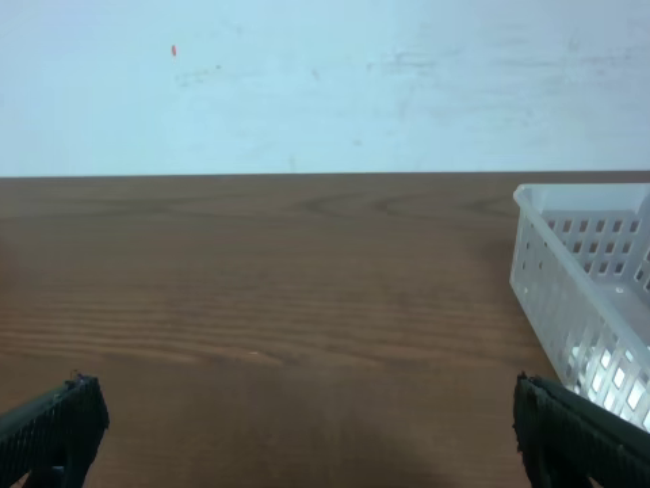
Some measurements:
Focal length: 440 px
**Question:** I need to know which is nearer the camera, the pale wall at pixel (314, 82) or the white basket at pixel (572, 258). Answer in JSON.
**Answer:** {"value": "white basket"}

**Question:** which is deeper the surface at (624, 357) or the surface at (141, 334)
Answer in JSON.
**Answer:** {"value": "surface at (141, 334)"}

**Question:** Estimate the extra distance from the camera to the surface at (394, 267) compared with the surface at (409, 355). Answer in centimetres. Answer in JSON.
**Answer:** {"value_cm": 9.5}

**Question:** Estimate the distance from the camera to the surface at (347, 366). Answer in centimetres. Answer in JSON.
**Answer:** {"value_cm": 32.3}

